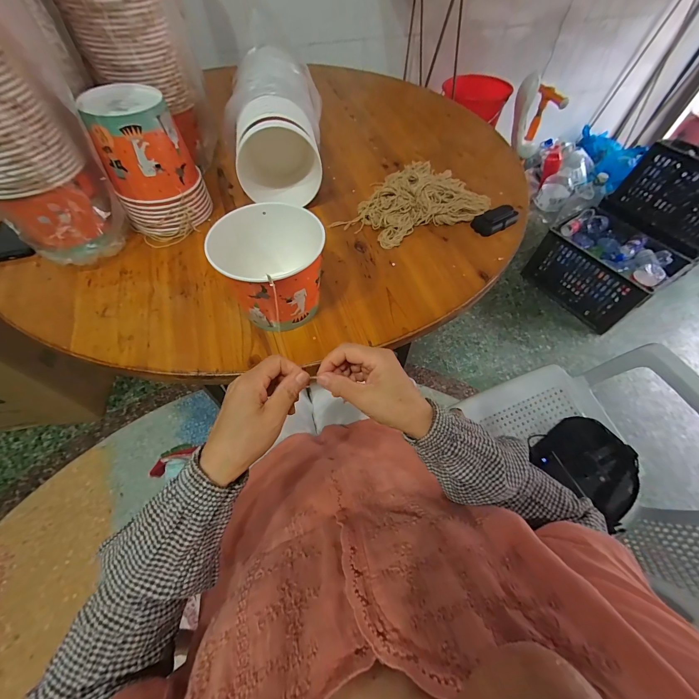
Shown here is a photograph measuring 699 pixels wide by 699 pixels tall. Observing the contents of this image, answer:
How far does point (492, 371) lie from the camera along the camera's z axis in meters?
1.34

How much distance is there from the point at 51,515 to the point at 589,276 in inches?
88.62

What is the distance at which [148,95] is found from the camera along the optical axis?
0.53 metres

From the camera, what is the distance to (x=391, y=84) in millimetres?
1118

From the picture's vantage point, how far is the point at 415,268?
598mm

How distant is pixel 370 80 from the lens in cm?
112.4

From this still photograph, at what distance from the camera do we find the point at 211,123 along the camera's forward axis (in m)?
0.75

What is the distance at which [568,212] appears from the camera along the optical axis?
1.68m

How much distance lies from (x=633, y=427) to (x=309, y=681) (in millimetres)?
1537

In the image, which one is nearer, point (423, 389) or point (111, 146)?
point (111, 146)

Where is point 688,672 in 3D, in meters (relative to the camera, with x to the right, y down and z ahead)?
(0.192, 0.183, 0.176)

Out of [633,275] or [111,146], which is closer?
[111,146]

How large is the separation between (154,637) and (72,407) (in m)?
1.19

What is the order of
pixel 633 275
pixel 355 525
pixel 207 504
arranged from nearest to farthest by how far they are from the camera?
1. pixel 207 504
2. pixel 355 525
3. pixel 633 275

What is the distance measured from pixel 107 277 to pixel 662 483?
70.09 inches

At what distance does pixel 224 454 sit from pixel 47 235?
1.877ft

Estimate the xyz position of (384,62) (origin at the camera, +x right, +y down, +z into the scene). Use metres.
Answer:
(0.161, -1.311, 1.419)

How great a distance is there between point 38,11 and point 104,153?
191 millimetres

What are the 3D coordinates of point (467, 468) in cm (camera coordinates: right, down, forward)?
(11.9, 12.0, 31.4)

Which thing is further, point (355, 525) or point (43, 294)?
point (43, 294)

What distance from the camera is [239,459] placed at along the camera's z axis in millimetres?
261

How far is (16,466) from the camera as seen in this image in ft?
3.62

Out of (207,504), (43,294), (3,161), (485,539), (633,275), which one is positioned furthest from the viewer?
(633,275)
